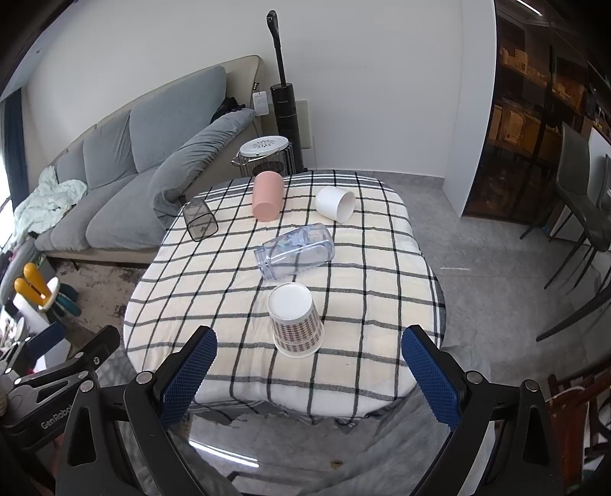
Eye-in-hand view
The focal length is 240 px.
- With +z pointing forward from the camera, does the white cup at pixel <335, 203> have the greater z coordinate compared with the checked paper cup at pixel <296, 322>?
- yes
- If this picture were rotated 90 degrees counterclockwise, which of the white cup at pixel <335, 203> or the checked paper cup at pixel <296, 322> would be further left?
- the white cup
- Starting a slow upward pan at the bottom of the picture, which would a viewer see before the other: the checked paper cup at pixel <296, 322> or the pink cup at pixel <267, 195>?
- the checked paper cup
